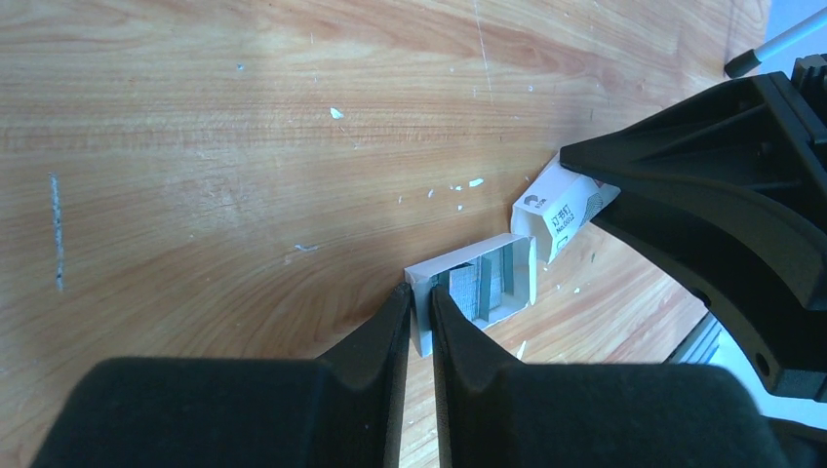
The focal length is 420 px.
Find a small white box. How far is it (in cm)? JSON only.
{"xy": [567, 197], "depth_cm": 18.5}
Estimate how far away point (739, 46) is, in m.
0.447
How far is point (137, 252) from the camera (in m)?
0.093
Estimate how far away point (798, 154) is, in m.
0.129
